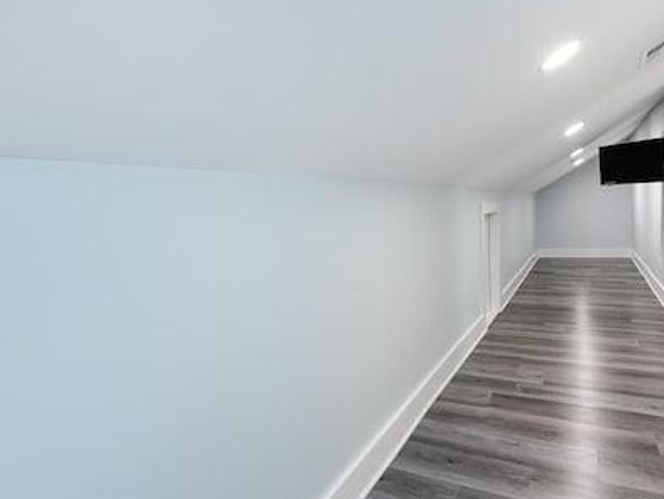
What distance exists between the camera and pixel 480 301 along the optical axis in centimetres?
458

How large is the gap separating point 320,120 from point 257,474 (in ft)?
3.83

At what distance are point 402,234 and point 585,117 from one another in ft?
7.15

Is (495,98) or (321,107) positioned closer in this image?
(321,107)

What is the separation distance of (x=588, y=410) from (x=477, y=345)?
53.6 inches

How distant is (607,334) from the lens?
4.46 m

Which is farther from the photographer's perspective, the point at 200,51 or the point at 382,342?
the point at 382,342

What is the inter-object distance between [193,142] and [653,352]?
14.1 feet

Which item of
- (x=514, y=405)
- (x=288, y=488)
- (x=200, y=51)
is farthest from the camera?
(x=514, y=405)

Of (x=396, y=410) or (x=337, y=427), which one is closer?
(x=337, y=427)

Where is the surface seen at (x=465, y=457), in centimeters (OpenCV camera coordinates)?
(73, 111, 255)

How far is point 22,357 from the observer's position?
959 mm

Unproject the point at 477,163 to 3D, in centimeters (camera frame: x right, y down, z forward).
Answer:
(102, -61, 309)

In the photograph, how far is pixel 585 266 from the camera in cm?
844

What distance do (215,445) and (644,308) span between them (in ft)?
18.1

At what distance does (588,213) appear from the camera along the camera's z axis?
9471 mm

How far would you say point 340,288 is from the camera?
2.03 m

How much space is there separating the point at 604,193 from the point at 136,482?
10.3m

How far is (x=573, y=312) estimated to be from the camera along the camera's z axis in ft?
17.5

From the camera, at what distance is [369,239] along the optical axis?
7.42 ft

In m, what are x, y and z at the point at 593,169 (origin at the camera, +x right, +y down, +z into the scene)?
(5.58, -1.71, 9.28)

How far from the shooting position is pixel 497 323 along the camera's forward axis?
5003mm

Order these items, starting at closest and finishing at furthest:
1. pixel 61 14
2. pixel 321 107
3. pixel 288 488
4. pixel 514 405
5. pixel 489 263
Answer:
1. pixel 61 14
2. pixel 321 107
3. pixel 288 488
4. pixel 514 405
5. pixel 489 263
